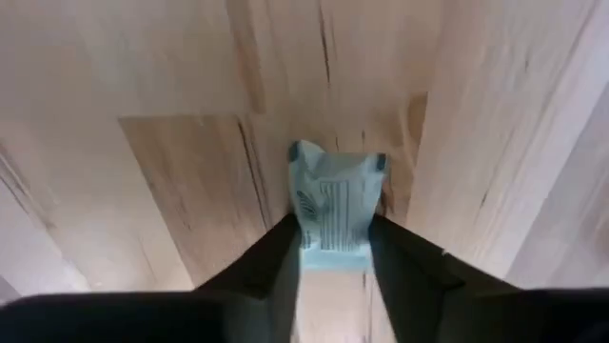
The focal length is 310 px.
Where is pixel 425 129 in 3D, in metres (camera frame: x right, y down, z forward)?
(0.034, -0.013, 0.090)

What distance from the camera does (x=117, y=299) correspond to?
0.034 m

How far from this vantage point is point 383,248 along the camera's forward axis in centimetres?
8.9

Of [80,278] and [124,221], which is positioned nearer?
[124,221]

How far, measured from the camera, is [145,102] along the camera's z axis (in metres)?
0.091

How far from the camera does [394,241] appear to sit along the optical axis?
0.267 ft

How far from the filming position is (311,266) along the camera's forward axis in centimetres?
11.6

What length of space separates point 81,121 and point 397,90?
0.318 feet

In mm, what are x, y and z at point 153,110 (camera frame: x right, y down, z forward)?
(-47, -18, 92)

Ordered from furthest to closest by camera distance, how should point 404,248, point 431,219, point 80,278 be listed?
point 80,278 → point 431,219 → point 404,248

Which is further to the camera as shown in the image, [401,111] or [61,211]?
[61,211]

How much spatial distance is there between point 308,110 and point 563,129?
0.240 ft

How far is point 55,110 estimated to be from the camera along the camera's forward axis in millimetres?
94

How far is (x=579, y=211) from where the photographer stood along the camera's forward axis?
10.3cm

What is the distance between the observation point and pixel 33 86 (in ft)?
0.296

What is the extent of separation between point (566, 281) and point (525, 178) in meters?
0.061

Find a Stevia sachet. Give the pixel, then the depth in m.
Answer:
(333, 211), 0.098 m
